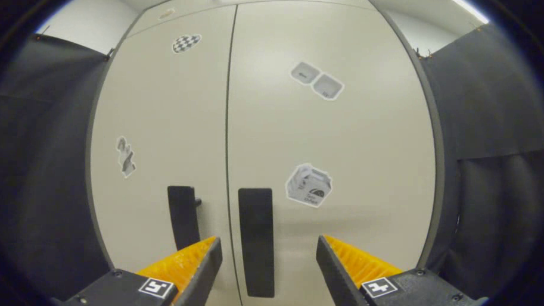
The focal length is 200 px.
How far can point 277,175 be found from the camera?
19.2 cm

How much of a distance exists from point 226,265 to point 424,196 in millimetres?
262

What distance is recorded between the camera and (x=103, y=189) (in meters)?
0.202

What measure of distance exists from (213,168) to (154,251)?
0.163 metres

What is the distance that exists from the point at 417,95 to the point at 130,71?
17.12 inches

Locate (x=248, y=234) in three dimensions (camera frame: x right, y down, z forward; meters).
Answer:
(-0.021, 0.083, 0.156)

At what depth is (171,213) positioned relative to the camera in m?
0.163

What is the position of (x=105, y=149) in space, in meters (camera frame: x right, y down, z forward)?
(-0.252, -0.012, 0.208)

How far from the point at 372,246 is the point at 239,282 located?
0.558 feet

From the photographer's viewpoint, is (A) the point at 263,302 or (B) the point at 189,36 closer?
(A) the point at 263,302

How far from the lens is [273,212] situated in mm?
188

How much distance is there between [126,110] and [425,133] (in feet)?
1.337

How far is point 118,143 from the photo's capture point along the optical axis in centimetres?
20.7

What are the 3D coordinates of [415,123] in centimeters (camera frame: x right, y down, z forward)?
(17.7, -4.5, 18.4)

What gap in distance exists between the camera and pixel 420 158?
0.179 meters

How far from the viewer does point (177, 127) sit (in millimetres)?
205

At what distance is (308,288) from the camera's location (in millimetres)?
174

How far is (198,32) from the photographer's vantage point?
0.744 ft

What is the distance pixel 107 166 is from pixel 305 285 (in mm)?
332
